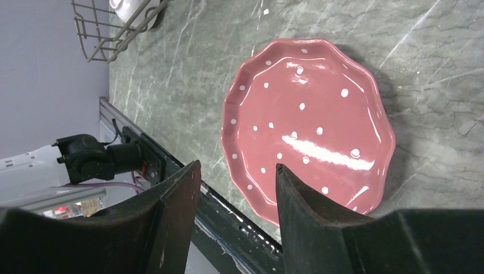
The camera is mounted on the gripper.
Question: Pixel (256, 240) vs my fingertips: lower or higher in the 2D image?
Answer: Lower.

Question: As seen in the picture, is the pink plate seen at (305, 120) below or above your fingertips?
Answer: Above.

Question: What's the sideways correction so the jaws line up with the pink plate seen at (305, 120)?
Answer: 6.3 cm to the right.

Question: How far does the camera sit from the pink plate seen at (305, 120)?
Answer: ~24.6 cm.

